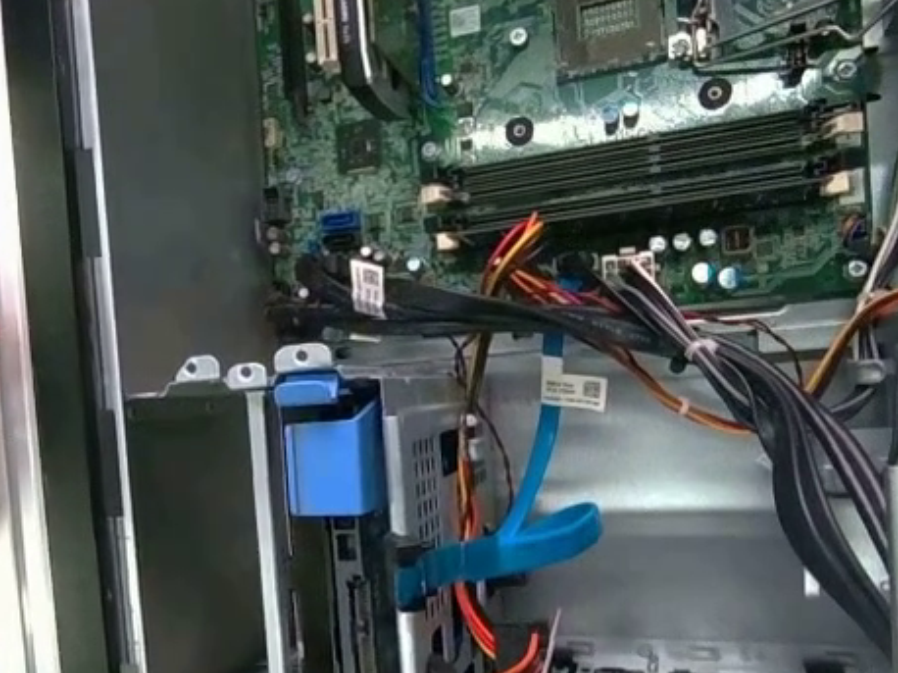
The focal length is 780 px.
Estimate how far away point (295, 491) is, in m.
0.218
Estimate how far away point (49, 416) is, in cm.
22.9
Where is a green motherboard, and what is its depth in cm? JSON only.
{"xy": [563, 89], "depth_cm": 31.8}
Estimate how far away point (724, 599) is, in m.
0.322
